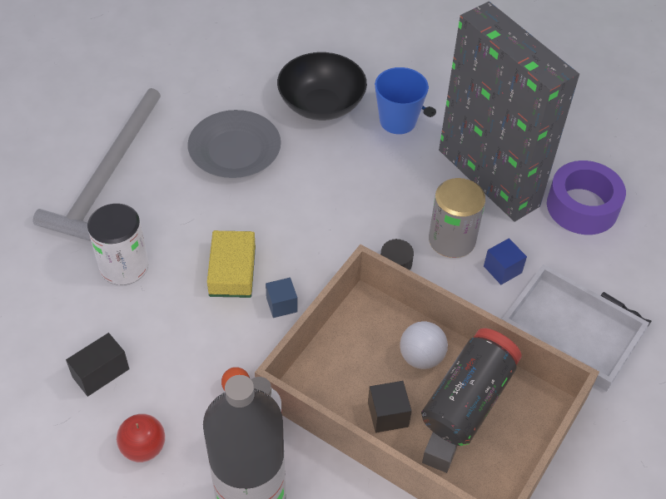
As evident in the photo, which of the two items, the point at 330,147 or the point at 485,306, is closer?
the point at 485,306

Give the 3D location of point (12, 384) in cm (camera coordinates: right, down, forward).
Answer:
(-44.5, 18.8, 137.2)

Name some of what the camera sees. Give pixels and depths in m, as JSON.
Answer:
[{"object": "bowl", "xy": [321, 85], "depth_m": 1.740}, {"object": "block", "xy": [439, 453], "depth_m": 1.282}]

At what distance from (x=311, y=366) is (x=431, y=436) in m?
0.205

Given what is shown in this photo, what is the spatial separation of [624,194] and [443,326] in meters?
0.371

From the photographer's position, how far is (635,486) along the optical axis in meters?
1.301

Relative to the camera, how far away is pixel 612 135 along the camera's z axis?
1.689 meters

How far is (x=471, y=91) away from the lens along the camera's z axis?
58.88 inches

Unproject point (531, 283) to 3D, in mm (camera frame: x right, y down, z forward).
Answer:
(295, 50, 1466)

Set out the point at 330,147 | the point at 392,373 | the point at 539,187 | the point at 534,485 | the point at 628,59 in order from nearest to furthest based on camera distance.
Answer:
the point at 534,485, the point at 392,373, the point at 539,187, the point at 330,147, the point at 628,59

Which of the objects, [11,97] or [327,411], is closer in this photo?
[327,411]

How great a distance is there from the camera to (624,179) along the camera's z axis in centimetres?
162.9

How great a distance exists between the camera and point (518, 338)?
1.357 metres

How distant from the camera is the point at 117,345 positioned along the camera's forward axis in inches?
53.37

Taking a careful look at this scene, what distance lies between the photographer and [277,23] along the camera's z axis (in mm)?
1844

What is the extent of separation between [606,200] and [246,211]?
57.7 centimetres

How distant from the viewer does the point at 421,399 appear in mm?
1369

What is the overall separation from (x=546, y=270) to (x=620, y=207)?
169 mm
